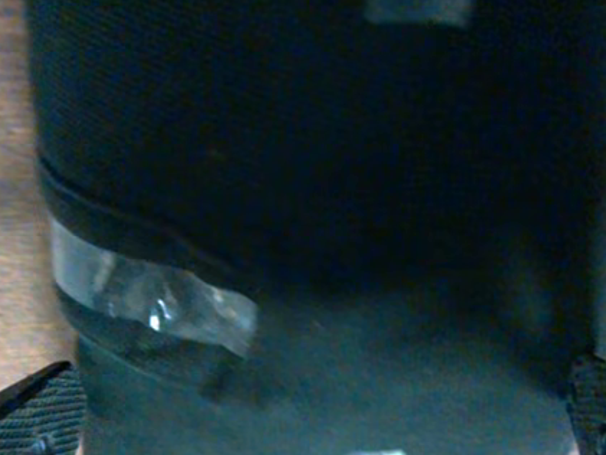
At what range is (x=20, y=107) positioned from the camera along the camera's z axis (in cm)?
10.1

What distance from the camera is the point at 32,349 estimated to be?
128mm

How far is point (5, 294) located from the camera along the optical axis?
0.119 m

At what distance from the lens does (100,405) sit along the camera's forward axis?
98mm

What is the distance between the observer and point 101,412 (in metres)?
0.099

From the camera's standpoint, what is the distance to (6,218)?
11.1 cm

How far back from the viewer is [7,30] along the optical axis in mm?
94

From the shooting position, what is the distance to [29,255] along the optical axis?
11.6cm

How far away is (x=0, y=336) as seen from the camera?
0.124 metres
